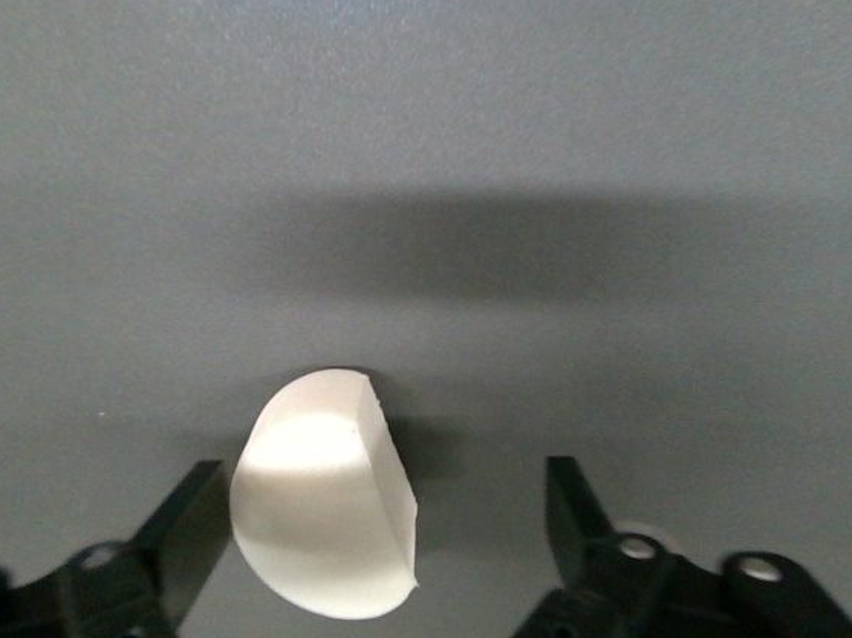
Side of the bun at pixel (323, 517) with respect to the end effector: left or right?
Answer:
left
